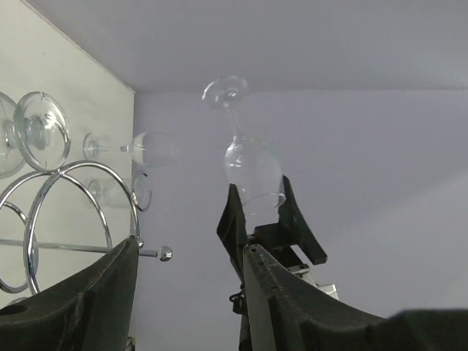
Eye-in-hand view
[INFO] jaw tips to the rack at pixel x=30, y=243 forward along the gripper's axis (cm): 5
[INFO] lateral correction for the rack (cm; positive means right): -13
